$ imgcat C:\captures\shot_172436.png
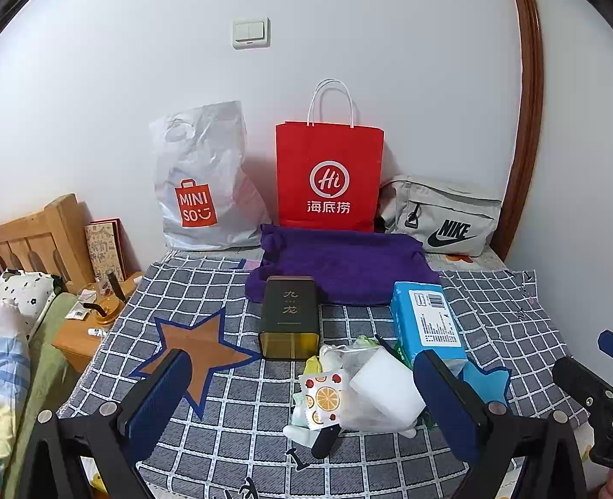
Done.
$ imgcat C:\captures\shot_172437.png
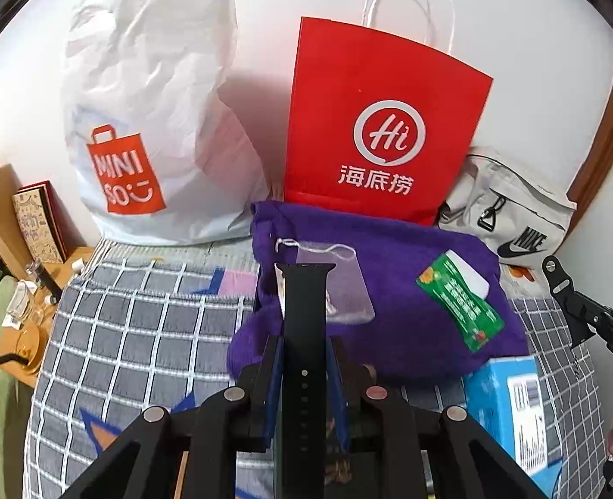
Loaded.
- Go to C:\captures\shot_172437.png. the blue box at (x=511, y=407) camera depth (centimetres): 16.4
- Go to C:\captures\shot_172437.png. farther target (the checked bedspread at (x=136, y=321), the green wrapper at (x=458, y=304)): green wrapper
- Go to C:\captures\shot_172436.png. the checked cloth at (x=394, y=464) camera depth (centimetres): 21.8
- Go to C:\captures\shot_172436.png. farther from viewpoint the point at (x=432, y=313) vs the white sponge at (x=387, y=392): point at (x=432, y=313)
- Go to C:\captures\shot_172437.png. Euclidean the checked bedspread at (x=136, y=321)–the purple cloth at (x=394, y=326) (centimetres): 28.8
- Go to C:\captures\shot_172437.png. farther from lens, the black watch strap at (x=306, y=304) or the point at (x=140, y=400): point at (x=140, y=400)
